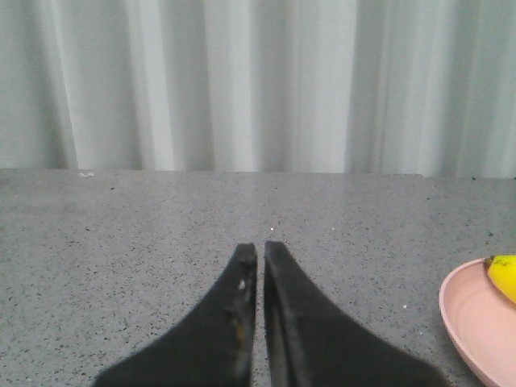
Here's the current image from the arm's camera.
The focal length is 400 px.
Would rotating the camera to the right push the banana seen at (501, 266) further from the centre of view?
no
Where would the banana seen at (501, 266) land, bottom or top, once the image is given a quarter-turn counterclockwise?
top
